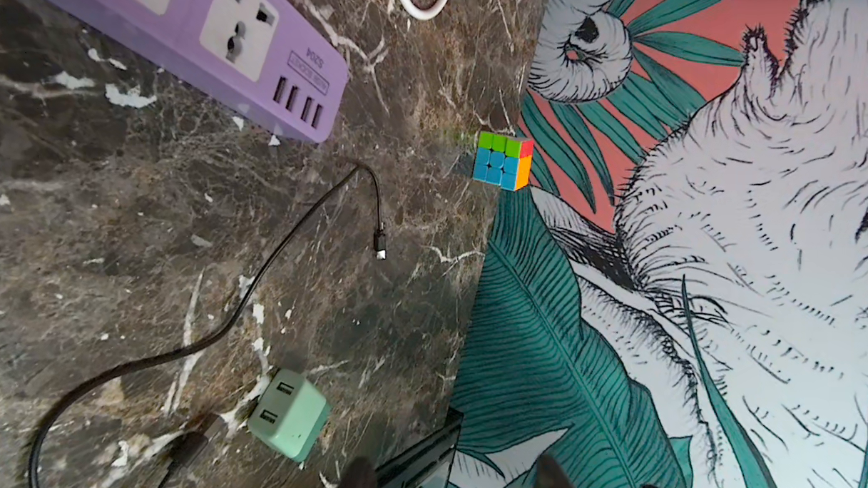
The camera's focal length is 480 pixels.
Judging by the image, how wide do you think the green adapter at pixel column 289, row 412 is? Answer in m. Number only.
=> 0.049
